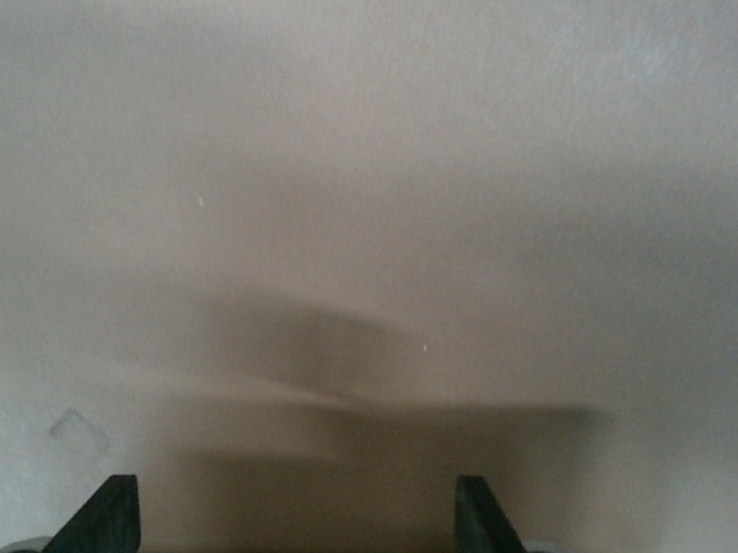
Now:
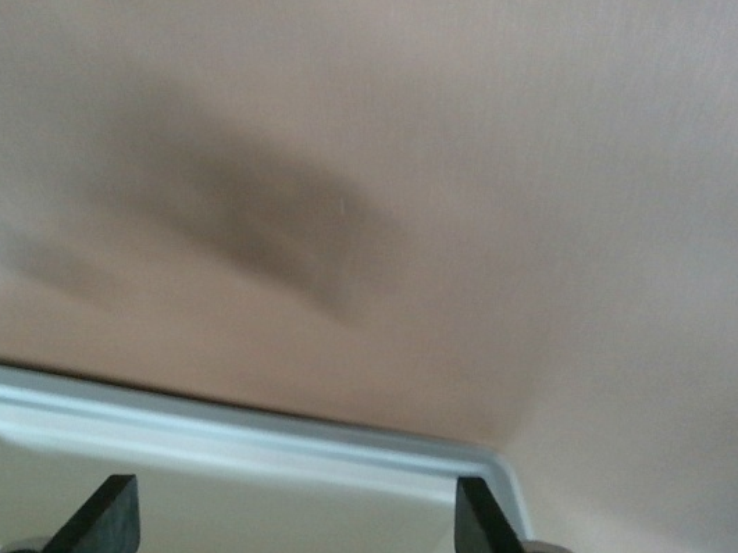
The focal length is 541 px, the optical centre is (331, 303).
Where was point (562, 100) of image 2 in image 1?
[602, 206]
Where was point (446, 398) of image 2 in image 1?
[576, 510]
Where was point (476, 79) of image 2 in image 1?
[517, 209]
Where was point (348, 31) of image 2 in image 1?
[394, 200]
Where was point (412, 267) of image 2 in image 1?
[503, 386]
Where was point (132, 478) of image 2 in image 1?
on the gripper
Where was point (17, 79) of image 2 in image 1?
[129, 304]
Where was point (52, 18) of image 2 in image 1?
[152, 251]
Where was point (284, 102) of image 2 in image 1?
[352, 269]
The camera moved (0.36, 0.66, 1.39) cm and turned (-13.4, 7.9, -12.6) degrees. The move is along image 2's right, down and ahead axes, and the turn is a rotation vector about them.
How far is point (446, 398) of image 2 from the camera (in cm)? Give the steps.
In image 1: (576, 510)
Lens distortion: small
Without the rotation = (576, 510) rotated by (13.4, -7.9, 12.6) degrees = (447, 404)
Shift in y = 404 - 398 = 6 px, too small to triangulate
Depth by eye ≈ 24.7 cm
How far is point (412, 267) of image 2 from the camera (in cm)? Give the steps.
In image 1: (503, 386)
Lens distortion: small
Without the rotation = (503, 386) rotated by (13.4, -7.9, 12.6) degrees = (415, 285)
Shift in y = 285 - 267 = 18 px
Pixels from centre = 285 - 303 = -18 px
Depth = (focal length · move down - pixels from centre · move ahead) / shift = (541 · 0.66 - (-18) · 1.39) / 18 = (357.06 - (-25.02)) / 18 = 382.08 / 18 = 21.2 cm
